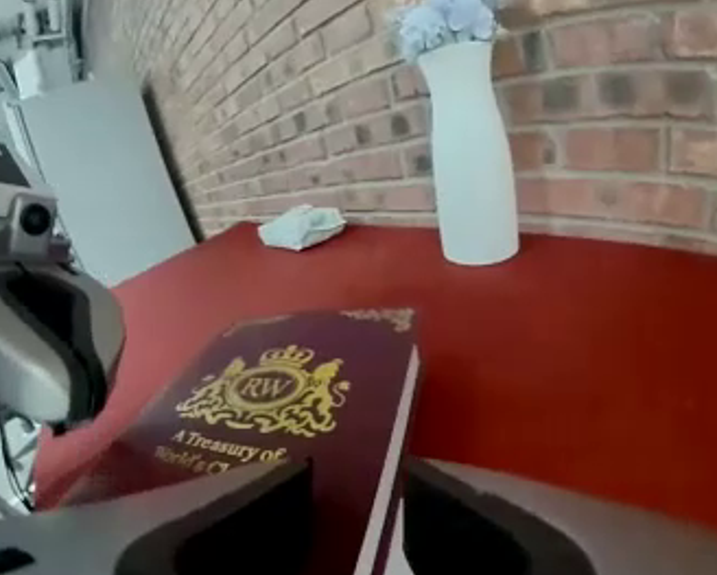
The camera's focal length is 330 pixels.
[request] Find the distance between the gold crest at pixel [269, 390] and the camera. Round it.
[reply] 15 centimetres.
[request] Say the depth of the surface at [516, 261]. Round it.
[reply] 36 centimetres.
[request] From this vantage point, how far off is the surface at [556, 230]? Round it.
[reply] 40 centimetres.
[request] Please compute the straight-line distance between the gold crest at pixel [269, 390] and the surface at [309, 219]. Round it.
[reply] 48 centimetres.
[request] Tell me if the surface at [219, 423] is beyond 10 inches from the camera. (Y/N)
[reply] N.
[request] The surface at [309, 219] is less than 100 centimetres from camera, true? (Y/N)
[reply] Y.
